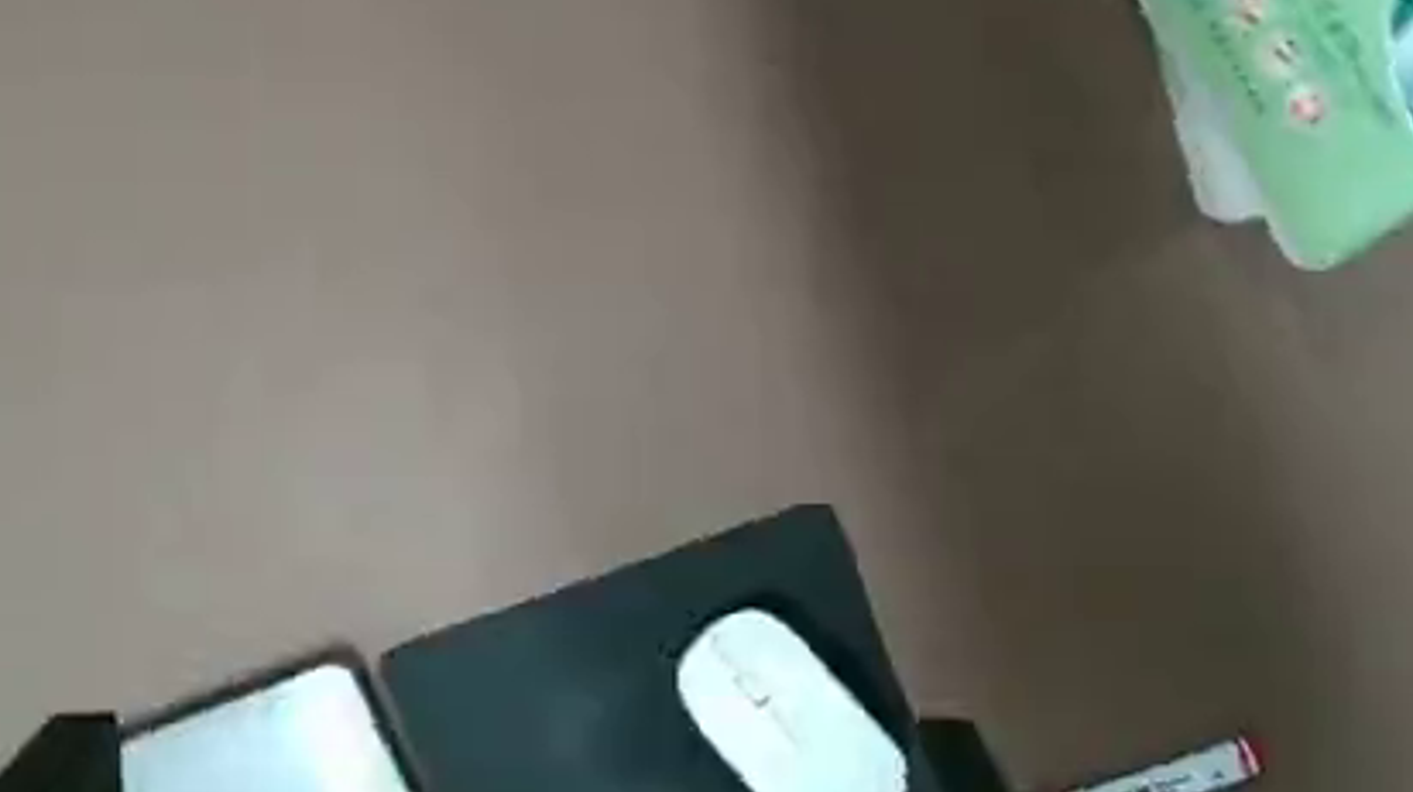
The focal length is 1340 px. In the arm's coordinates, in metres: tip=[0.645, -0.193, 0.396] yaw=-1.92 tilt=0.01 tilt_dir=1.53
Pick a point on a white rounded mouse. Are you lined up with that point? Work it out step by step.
White rounded mouse: at (776, 714)
Spot straight below the gripper: (598, 302)
Error right in the picture ≈ 0.073 m
Error up in the picture ≈ -0.169 m
Picture right, in the arm's axes = (cos(yaw), sin(yaw)) = (cos(-1.92), sin(-1.92)) = (-0.342, -0.940)
Picture up, in the arm's axes = (-sin(yaw), cos(yaw)) = (0.940, -0.342)
Move = error right · picture right + error up · picture up = 0.073 · (-0.342, -0.940) + (-0.169) · (0.940, -0.342) = (-0.184, -0.011) m
Target = tip + move = (0.645, -0.193) + (-0.184, -0.011) = (0.461, -0.204) m
Distance to move = √((-0.184)² + (-0.011)²) = 0.184 m
Lined up (within 0.02 m)? 0.184 ≥ 0.02, so no
